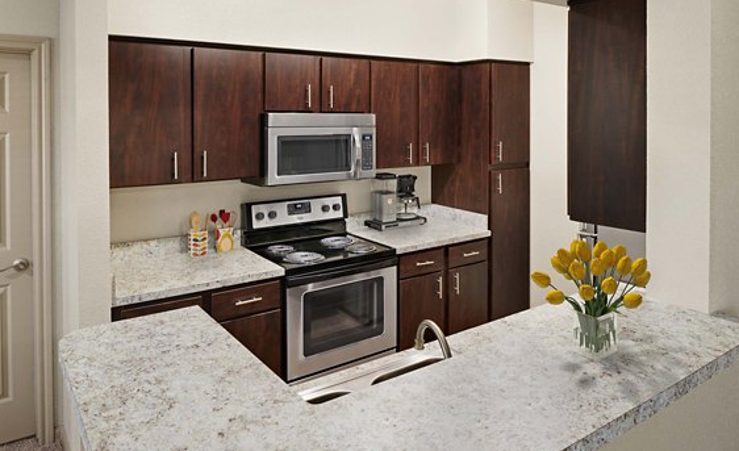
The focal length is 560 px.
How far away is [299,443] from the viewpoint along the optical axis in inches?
34.5

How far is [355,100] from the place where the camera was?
3.64 meters

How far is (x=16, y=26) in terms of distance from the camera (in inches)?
104

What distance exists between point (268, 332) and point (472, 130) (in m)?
2.11

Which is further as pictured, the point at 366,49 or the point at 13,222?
the point at 366,49

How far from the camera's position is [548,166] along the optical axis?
13.9 ft

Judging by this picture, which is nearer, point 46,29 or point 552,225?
point 46,29

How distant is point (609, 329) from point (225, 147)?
8.02 ft

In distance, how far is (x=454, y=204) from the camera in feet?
14.2

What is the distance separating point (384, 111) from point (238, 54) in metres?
1.07

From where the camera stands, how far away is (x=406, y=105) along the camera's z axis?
3.91m

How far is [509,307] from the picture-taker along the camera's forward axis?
428 cm

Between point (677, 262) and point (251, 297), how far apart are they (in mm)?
2066

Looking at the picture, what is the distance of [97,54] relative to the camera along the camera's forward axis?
7.35 ft

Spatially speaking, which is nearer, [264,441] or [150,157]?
[264,441]

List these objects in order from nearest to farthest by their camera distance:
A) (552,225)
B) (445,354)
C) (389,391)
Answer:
(389,391) < (445,354) < (552,225)

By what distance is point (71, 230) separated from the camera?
2407 millimetres

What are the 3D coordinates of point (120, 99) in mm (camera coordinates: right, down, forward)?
(-1258, -638, 2820)

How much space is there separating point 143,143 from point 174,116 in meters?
0.22

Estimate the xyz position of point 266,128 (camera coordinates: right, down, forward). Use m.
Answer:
(-0.60, -0.56, 3.23)

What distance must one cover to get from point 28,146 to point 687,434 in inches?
122

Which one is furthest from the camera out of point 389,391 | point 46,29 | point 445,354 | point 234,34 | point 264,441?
point 234,34

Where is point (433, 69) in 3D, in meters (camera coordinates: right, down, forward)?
(0.46, -1.14, 4.03)
